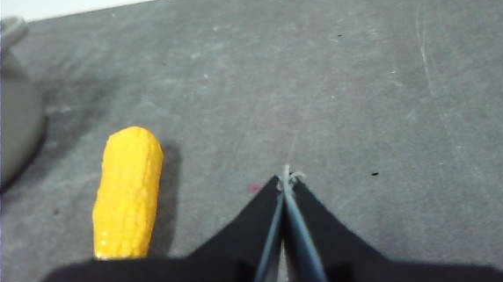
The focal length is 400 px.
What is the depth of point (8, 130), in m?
0.334
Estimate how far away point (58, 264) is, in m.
0.270
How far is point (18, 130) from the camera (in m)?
0.346
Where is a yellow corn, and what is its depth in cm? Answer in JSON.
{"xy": [124, 213], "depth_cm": 25.3}
